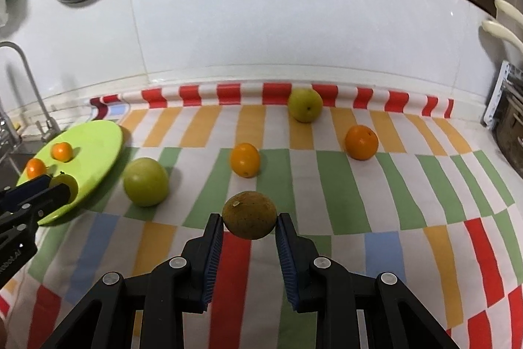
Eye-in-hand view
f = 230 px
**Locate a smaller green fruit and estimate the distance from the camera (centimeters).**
(304, 105), 29.2 cm

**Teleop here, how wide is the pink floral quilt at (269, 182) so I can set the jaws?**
not in view

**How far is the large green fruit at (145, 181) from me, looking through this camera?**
about 20.0 cm

